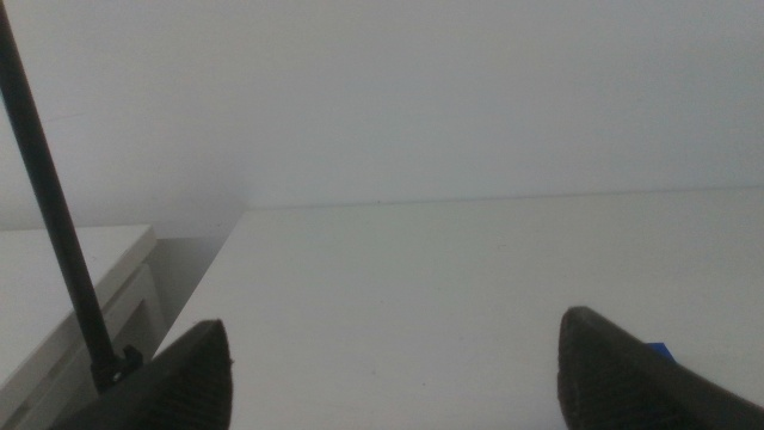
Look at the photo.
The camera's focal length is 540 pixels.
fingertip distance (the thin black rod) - 39.1 cm
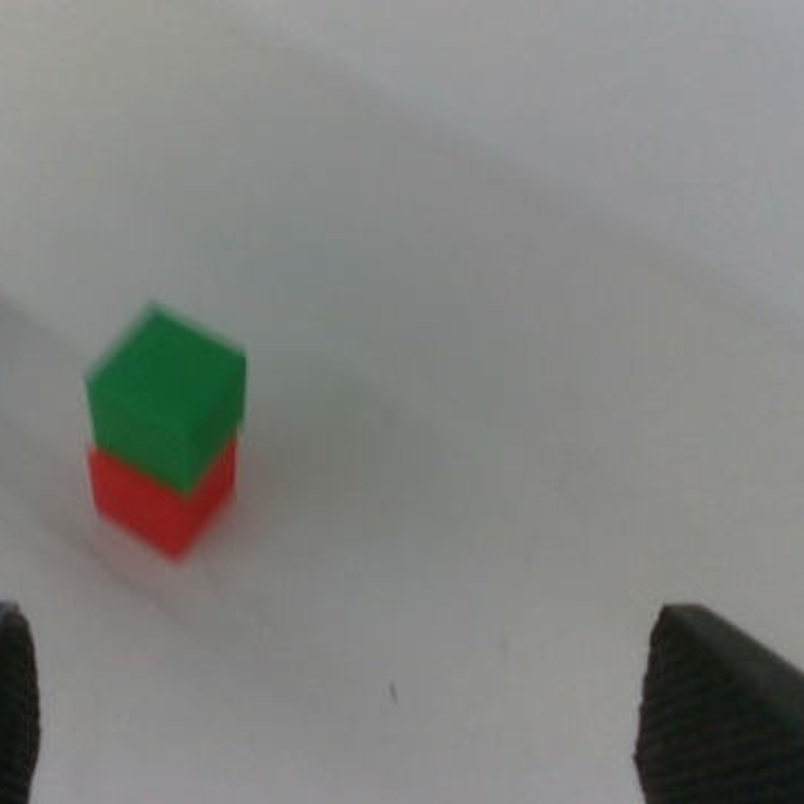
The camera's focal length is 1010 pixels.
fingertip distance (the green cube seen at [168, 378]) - 29.1 cm
